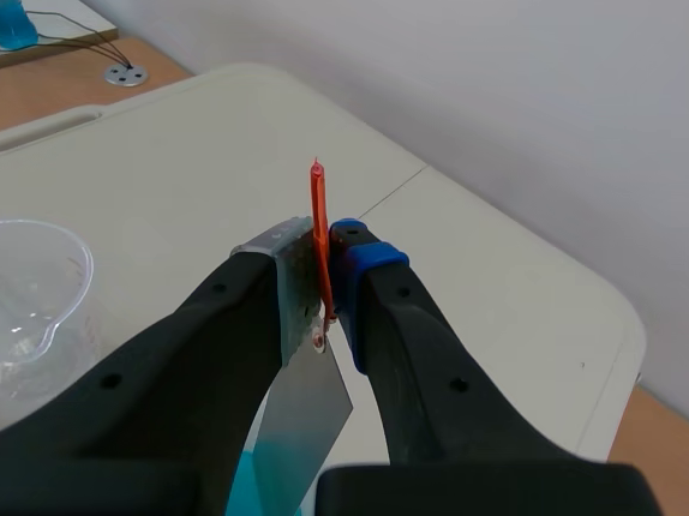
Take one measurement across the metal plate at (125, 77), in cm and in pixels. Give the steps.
Real size ≈ 7.2 cm
Edge pixels: (105, 73), (146, 78)
Apparent size = √((146 - 105)² + (78 - 73)²) = 41 px
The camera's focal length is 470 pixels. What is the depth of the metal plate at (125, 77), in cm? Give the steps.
Depth = focal length × real size / apparent size = 470 × 7.2 / 41 = 82.5 cm
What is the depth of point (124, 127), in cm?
45.5
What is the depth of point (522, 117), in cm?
57.7
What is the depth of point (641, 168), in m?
0.524
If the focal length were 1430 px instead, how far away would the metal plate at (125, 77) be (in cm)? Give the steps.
Depth = focal length × real size / apparent size = 1430 × 7.2 / 41 = 251.1 cm
